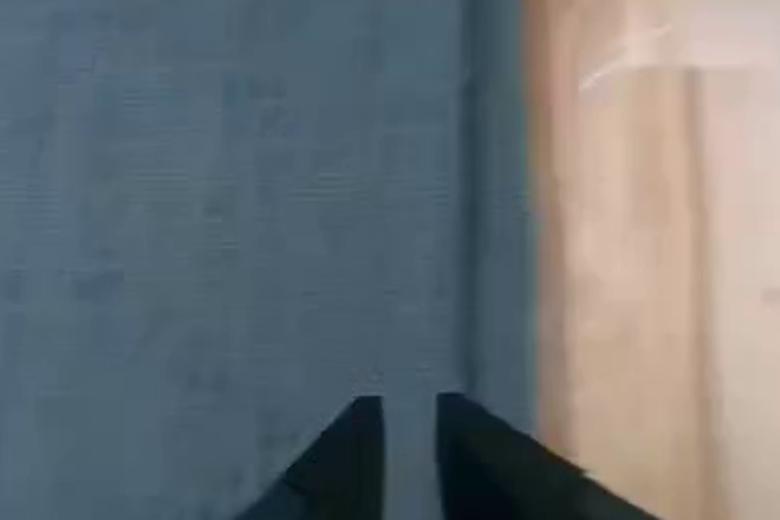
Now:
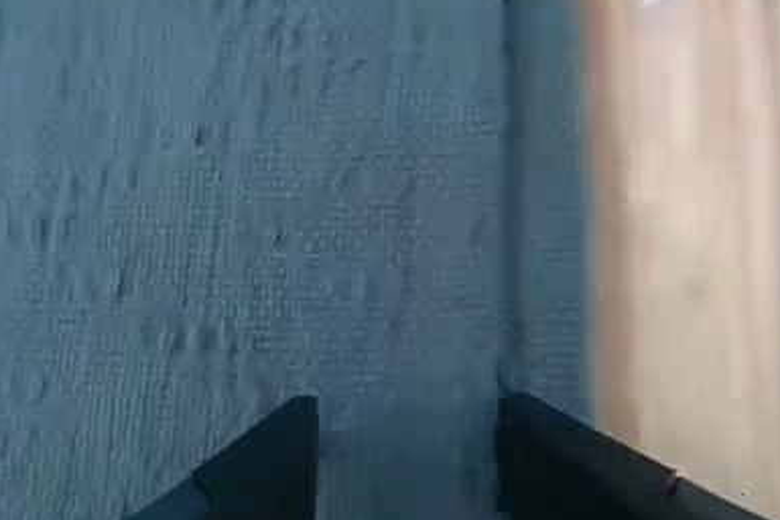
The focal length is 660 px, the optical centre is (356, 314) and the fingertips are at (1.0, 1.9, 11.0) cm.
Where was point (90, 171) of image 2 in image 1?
[123, 237]
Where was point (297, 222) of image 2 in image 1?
[296, 277]
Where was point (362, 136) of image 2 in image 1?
[346, 207]
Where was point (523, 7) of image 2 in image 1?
[479, 96]
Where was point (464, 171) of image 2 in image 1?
[430, 236]
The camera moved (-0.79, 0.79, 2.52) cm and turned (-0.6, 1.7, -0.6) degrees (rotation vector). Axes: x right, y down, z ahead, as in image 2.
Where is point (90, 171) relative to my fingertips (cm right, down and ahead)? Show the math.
Same point in image 1: (123, 237)
Lens distortion: small
Corrected for the turn = (123, 237) rotated by (0.6, -1.7, 0.6) degrees = (101, 227)
Shift in y = 227 - 171 = 56 px
Pixels from centre = 227 - 314 = -87 px
Depth = (focal length * move down - pixels from centre * move ahead) / shift = (660 * 0.79 - (-87) * 2.52) / 56 = (521.4 - (-219.24)) / 56 = 740.64 / 56 = 13.2 cm
Right of the camera = (x - centre x) * depth / focal length = (90 - 356) * 13.2 / 660 = -5.3 cm
Down from the camera = (y - centre y) * depth / focal length = (171 - 314) * 13.2 / 660 = -2.9 cm
Offset = (right, down, depth) - fingertips = (-5.3, -2.9, 13.2) - (1.0, 1.9, 11.0) = (-6.3, -4.8, 2.2) cm
Would closing now pinch that exact spot? no
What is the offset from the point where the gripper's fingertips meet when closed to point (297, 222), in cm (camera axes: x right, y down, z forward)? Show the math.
Same point in image 1: (296, 277)
Lens distortion: small
Corrected for the turn = (296, 277) rotated by (0.6, -1.7, 0.6) degrees = (277, 269)
Shift in y = 269 - 222 = 47 px
Pixels from centre = 269 - 314 = -45 px
Depth = (focal length * move down - pixels from centre * move ahead) / shift = (660 * 0.79 - (-45) * 2.52) / 47 = (521.4 - (-113.4)) / 47 = 634.8 / 47 = 13.5 cm
Right of the camera = (x - centre x) * depth / focal length = (297 - 356) * 13.5 / 660 = -1.2 cm
Down from the camera = (y - centre y) * depth / focal length = (222 - 314) * 13.5 / 660 = -1.9 cm
Offset = (right, down, depth) - fingertips = (-1.2, -1.9, 13.5) - (1.0, 1.9, 11.0) = (-2.2, -3.8, 2.5) cm
Would closing now pinch that exact spot? no
